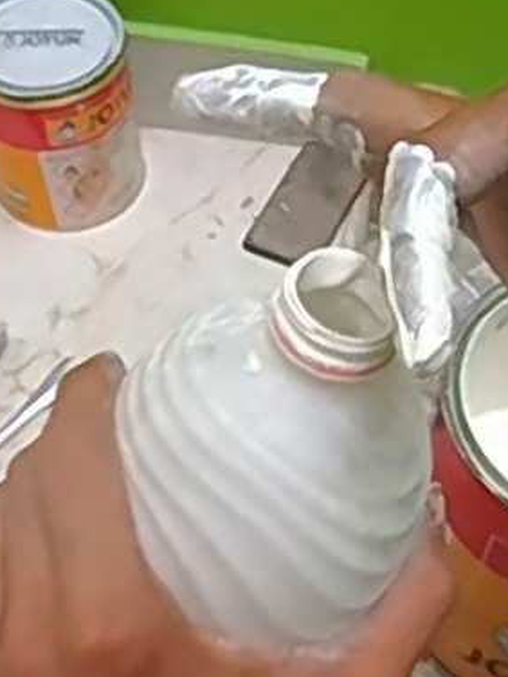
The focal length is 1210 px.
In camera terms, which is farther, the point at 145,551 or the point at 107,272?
the point at 107,272

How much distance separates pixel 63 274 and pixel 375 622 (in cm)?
58.1

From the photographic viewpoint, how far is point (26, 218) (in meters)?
0.885

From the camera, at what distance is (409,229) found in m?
0.254

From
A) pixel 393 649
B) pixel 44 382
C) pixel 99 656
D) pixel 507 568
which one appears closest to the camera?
pixel 99 656

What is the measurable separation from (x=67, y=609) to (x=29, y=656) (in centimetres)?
1.4

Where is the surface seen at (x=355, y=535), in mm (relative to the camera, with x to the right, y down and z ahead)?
(25, 48, 294)

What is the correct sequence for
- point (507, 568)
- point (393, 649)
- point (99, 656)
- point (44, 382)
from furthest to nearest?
point (44, 382) > point (507, 568) > point (393, 649) > point (99, 656)

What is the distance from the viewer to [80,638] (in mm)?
284

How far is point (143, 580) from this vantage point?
0.292 metres

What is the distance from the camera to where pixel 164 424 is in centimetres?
29.2

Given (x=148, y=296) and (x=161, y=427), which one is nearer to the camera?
(x=161, y=427)

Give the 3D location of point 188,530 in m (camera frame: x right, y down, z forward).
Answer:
(-0.016, 0.046, 0.292)

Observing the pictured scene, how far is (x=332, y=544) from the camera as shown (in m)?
0.293

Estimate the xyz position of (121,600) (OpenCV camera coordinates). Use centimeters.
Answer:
(-3.1, 6.1, 28.7)

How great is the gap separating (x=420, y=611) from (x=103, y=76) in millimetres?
556

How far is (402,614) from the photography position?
323 mm

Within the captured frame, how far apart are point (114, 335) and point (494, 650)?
334 millimetres

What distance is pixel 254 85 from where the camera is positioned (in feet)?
1.056

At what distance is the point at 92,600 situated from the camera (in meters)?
0.285

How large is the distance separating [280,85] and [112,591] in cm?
13.6
